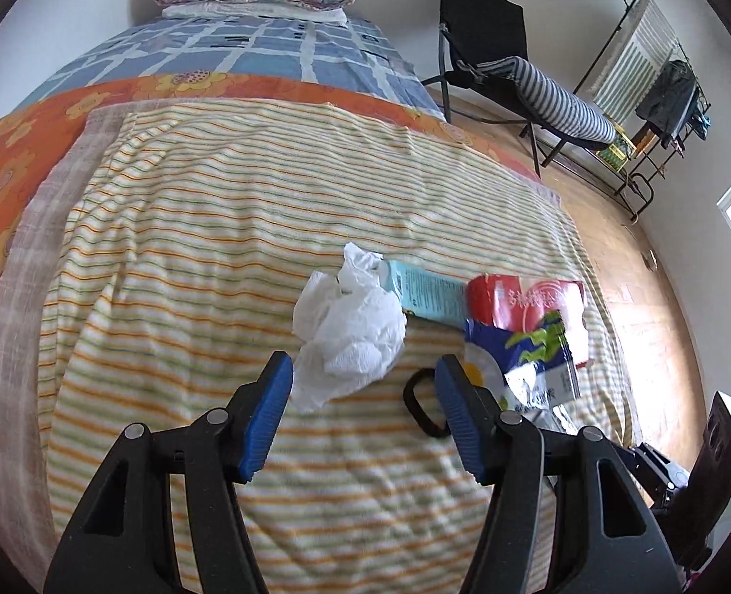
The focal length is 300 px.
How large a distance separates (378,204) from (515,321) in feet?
0.444

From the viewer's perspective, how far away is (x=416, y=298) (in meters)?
0.179

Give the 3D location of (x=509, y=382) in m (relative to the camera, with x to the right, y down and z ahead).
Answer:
(0.077, 0.046, 0.142)

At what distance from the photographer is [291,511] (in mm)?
112

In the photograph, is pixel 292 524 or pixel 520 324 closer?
pixel 292 524

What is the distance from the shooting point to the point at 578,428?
19.2 cm

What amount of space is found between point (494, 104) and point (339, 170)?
1.783m

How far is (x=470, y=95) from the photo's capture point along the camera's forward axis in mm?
1403

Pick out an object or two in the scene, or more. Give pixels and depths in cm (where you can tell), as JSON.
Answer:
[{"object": "light-blue box", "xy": [429, 295], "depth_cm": 18.6}, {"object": "crumpled white tissue", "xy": [351, 336], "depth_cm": 13.1}, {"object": "black hair tie", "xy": [420, 404]}, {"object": "drying rack", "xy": [659, 168]}]

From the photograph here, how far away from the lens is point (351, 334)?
131 mm

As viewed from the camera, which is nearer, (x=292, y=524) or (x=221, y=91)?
(x=292, y=524)

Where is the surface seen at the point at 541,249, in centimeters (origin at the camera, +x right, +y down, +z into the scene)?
(19.7, -5.1, 29.0)

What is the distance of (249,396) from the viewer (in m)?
0.085

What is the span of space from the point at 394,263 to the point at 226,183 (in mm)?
130

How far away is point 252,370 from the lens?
0.455 feet

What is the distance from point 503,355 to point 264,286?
136 mm

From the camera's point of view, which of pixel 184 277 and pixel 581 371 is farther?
pixel 581 371

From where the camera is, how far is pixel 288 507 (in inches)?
4.42
